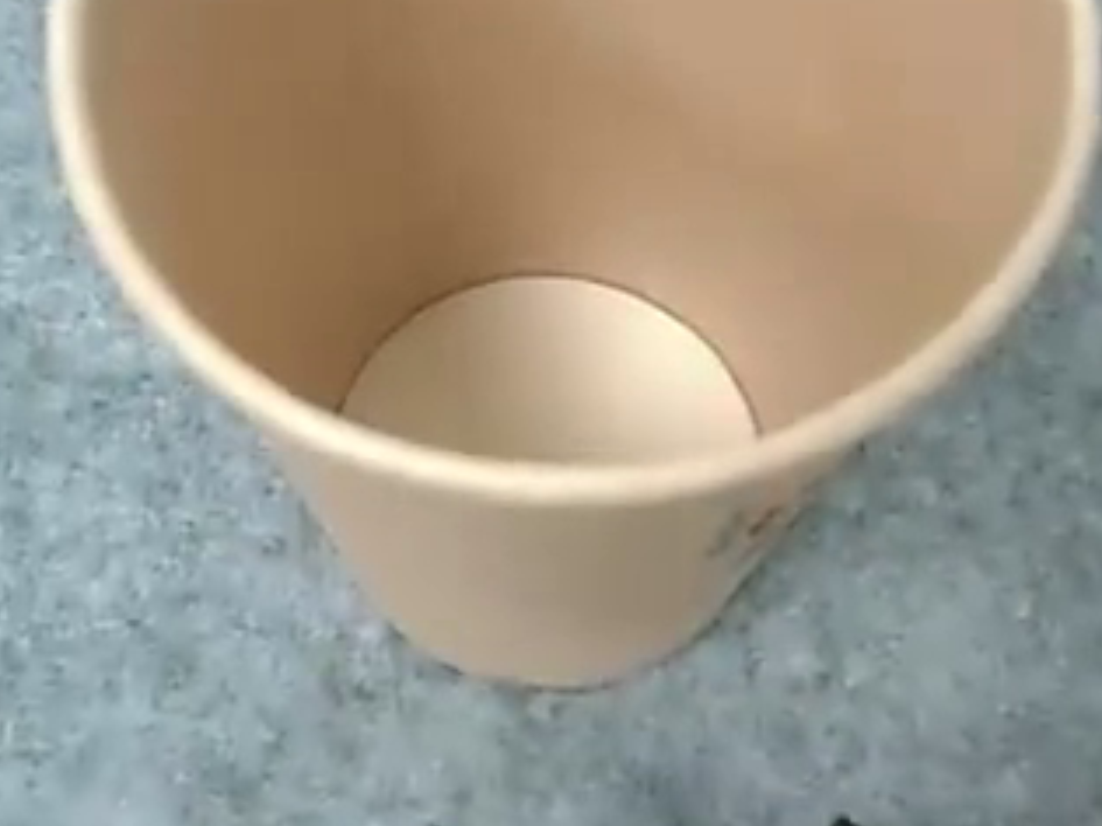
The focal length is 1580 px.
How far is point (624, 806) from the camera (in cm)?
18.6
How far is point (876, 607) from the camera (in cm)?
19.5
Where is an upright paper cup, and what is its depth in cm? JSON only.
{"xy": [554, 232], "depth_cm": 19.1}
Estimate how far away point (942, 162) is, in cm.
13.5
